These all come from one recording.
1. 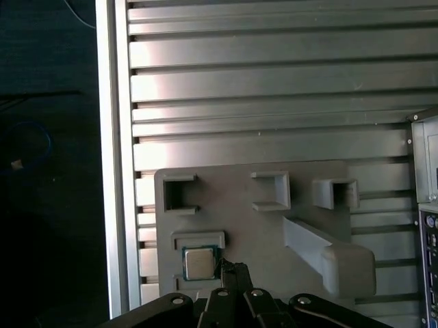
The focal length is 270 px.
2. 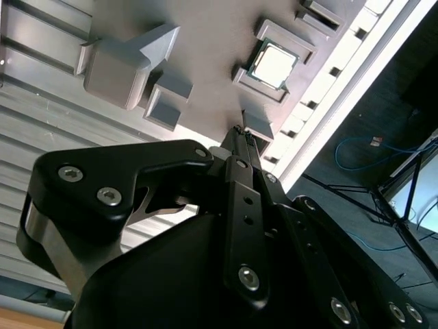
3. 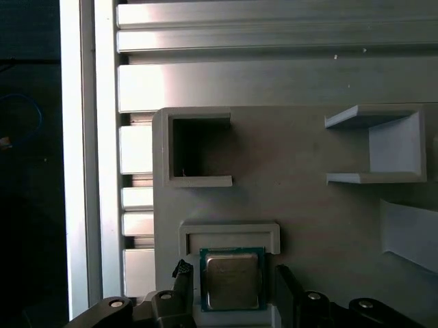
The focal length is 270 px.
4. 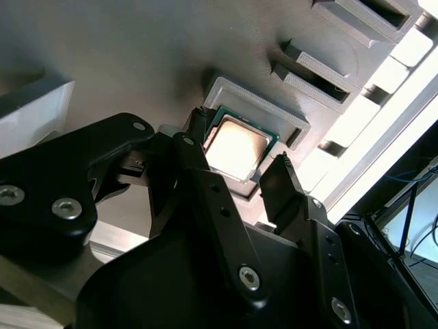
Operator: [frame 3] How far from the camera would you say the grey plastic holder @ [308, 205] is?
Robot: 168 millimetres
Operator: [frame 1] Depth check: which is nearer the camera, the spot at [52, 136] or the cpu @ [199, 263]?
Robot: the cpu @ [199, 263]
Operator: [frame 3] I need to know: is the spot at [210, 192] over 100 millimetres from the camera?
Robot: yep
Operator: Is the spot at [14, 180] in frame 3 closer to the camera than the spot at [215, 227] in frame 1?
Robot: nope
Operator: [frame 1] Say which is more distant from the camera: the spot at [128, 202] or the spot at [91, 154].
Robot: the spot at [91, 154]
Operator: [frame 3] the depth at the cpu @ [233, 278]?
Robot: 154 millimetres
